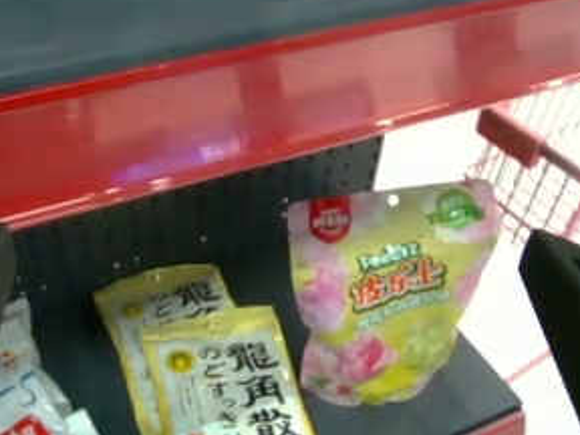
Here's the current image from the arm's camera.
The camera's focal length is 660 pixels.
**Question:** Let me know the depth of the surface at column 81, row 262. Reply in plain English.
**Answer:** In this image, the depth of the surface at column 81, row 262 is roughly 0.656 meters.

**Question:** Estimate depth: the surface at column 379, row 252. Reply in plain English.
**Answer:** The range from the camera to the surface at column 379, row 252 is 0.536 meters.

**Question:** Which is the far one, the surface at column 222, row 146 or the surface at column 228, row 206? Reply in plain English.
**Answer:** Of the pair the surface at column 222, row 146 and the surface at column 228, row 206, the one farther out is the surface at column 228, row 206.

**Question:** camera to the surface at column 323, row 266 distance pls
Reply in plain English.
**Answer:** The depth at the surface at column 323, row 266 is 0.527 meters.

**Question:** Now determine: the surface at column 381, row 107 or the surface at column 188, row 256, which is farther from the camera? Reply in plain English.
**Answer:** When the surface at column 381, row 107 and the surface at column 188, row 256 are compared by camera distance, the farther is the surface at column 188, row 256.

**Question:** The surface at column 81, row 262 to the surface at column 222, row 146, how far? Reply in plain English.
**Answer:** The vector from the surface at column 81, row 262 to the surface at column 222, row 146 has a length of 0.472 meters.

